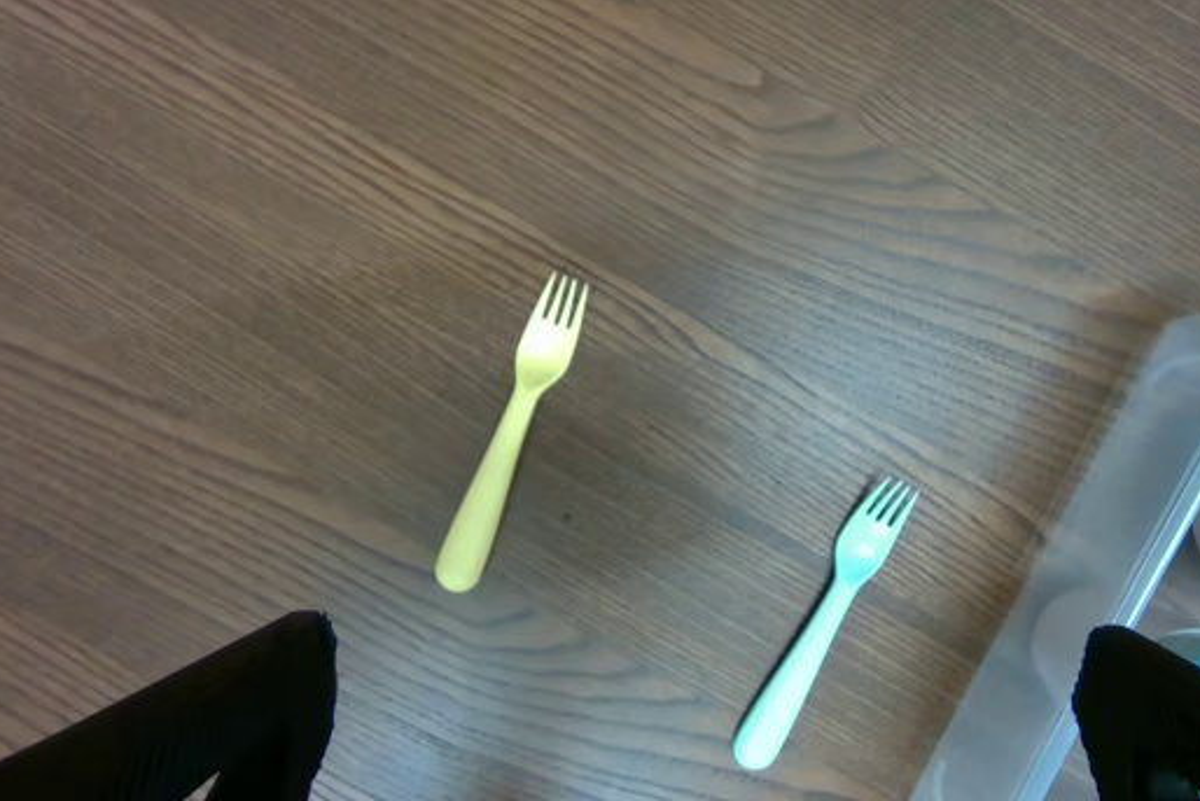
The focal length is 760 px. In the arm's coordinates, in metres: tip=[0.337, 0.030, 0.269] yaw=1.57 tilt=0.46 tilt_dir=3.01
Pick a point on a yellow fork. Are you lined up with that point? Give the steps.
Yellow fork: pixel (552, 335)
Where the gripper would land: (673, 450)
Gap right in the picture ≈ -0.059 m
Gap up in the picture ≈ 0.056 m
Picture right, in the arm's axes = (cos(yaw), sin(yaw)) = (cos(1.57), sin(1.57)) = (0.001, 1.000)
Picture up, in the arm's axes = (-sin(yaw), cos(yaw)) = (-1.000, 0.001)
Move = gap right * picture right + gap up * picture up = -0.059 * (0.001, 1.000) + 0.056 * (-1.000, 0.001) = (-0.056, -0.059) m
New position = tip + move = (0.337, 0.030) + (-0.056, -0.059) = (0.281, -0.029) m
Distance to move = sqrt((-0.056)^2 + (-0.059)^2) = 0.081 m
Lined up (within 0.02 m)? 0.081 >= 0.02, so no
